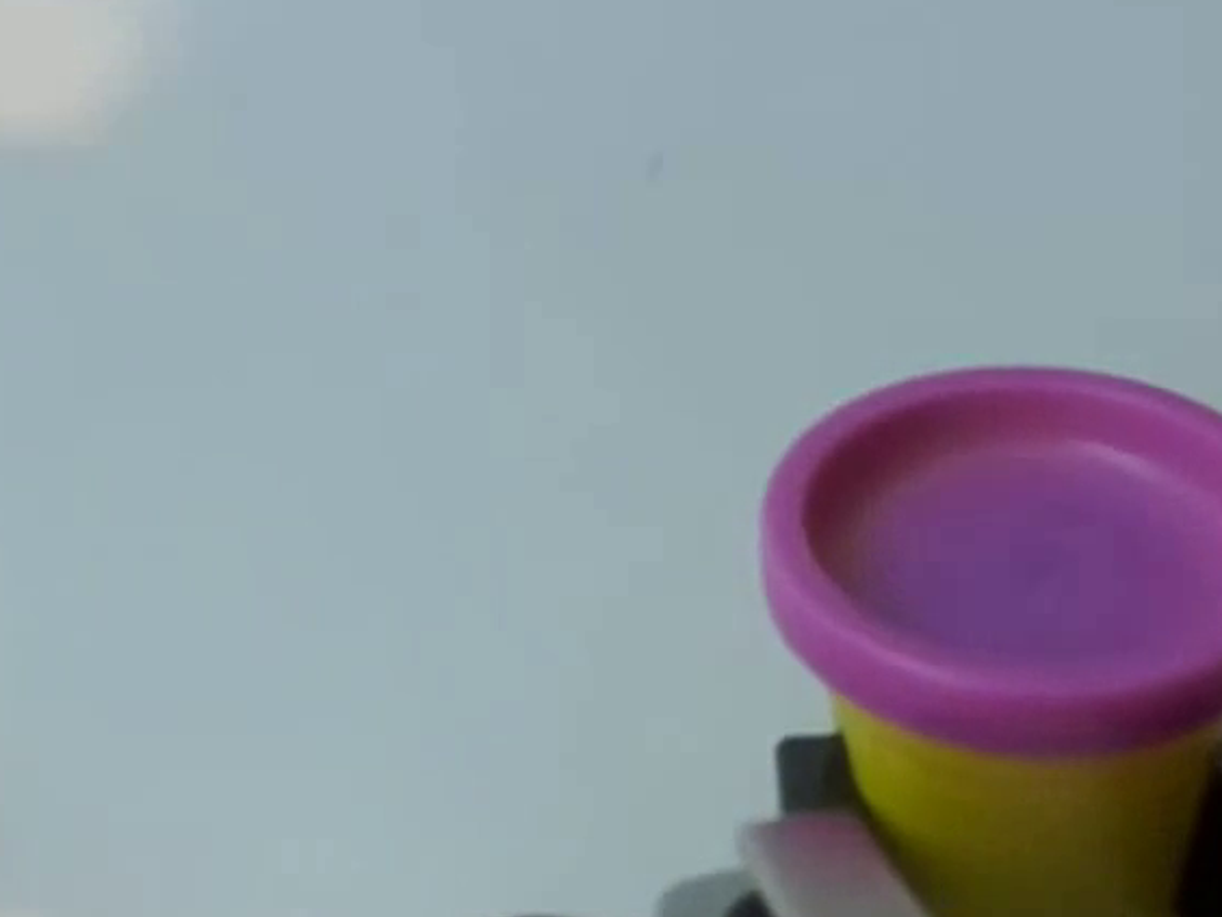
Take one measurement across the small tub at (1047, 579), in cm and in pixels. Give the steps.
Actual span ≈ 4.8 cm
Opposite edges: (945, 372), (1186, 847)
Span in the image = √((1186 - 945)² + (847 - 372)²) = 533 px
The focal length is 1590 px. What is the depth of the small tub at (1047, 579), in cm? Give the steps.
Distance = focal length × actual span / span in the image = 1590 × 4.8 / 533 = 14.3 cm
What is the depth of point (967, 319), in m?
0.229
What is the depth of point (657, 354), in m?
0.222
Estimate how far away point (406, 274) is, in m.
0.214
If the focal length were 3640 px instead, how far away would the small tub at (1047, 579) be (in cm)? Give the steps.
Distance = focal length × actual span / span in the image = 3640 × 4.8 / 533 = 32.8 cm
